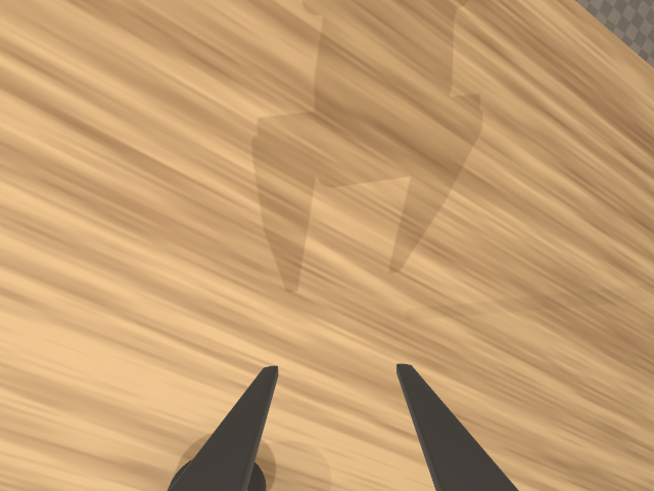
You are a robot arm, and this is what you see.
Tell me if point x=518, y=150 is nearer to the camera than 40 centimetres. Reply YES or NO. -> YES.
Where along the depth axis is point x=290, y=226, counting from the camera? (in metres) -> 0.153 metres.
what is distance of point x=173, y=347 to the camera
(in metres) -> 0.149 metres.
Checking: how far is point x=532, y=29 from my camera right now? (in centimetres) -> 16.7 centimetres.
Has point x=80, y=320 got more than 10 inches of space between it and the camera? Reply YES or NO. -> NO.
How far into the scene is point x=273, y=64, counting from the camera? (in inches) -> 5.7 inches.
